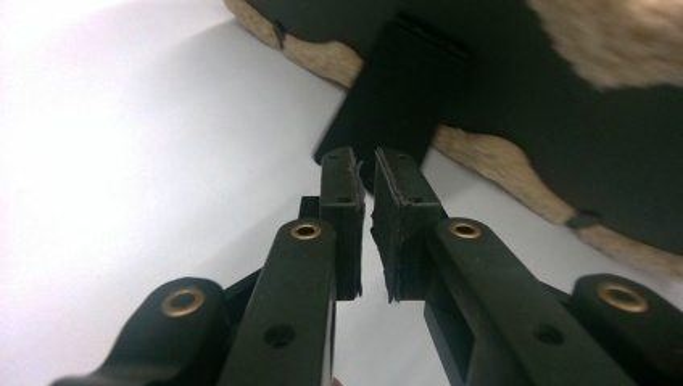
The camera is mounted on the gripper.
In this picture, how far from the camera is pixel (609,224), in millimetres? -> Approximately 161 mm.
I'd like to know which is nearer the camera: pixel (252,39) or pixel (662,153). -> Pixel (662,153).
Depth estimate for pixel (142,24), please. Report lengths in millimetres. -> Approximately 210 mm.
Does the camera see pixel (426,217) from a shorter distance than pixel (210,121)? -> Yes.
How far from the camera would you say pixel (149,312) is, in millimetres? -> Approximately 58 mm.
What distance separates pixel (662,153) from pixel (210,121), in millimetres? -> Approximately 191 mm.
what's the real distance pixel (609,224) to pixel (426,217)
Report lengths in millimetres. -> Approximately 131 mm.
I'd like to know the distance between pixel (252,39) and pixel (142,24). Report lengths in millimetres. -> Approximately 66 mm.
